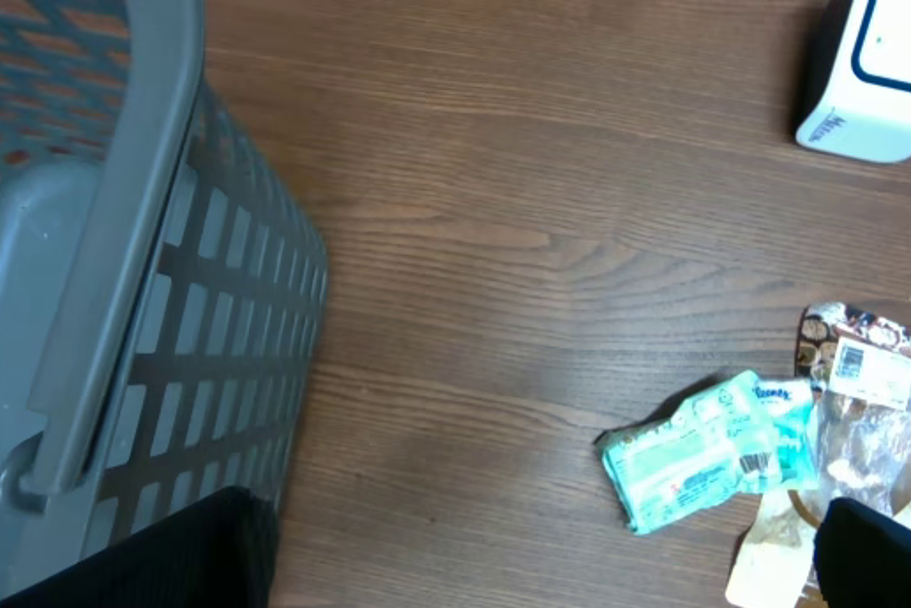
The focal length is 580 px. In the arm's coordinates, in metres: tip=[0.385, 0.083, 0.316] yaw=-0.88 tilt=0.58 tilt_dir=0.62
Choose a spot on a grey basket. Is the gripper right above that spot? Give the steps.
Grey basket: pixel (152, 253)
Going straight down, the gripper lands at: (517, 419)
Gap right in the picture ≈ -0.104 m
Gap up in the picture ≈ 0.058 m
Picture right, in the arm's axes = (cos(yaw), sin(yaw)) = (cos(-0.88), sin(-0.88)) = (0.637, -0.771)
Picture up, in the arm's axes = (-sin(yaw), cos(yaw)) = (0.771, 0.637)
Move = gap right · picture right + gap up · picture up = -0.104 · (0.637, -0.771) + 0.058 · (0.771, 0.637) = (-0.022, 0.117) m
Goal = tip + move = (0.385, 0.083) + (-0.022, 0.117) = (0.363, 0.200) m
Distance to move = √((-0.022)² + 0.117²) = 0.119 m
Lined up (within 0.02 m)? 0.119 ≥ 0.02, so no
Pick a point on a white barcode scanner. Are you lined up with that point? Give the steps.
White barcode scanner: pixel (897, 45)
Going straight down, the gripper lands at: (517, 419)
Gap right in the picture ≈ 0.245 m
Gap up in the picture ≈ 0.251 m
Picture right, in the arm's axes = (cos(yaw), sin(yaw)) = (cos(-0.88), sin(-0.88)) = (0.637, -0.771)
Picture up, in the arm's axes = (-sin(yaw), cos(yaw)) = (0.771, 0.637)
Move = gap right · picture right + gap up · picture up = 0.245 · (0.637, -0.771) + 0.251 · (0.771, 0.637) = (0.350, -0.029) m
Goal = tip + move = (0.385, 0.083) + (0.350, -0.029) = (0.735, 0.054) m
Distance to move = √(0.350² + (-0.029)²) = 0.351 m
Lined up (within 0.02 m)? 0.351 ≥ 0.02, so no
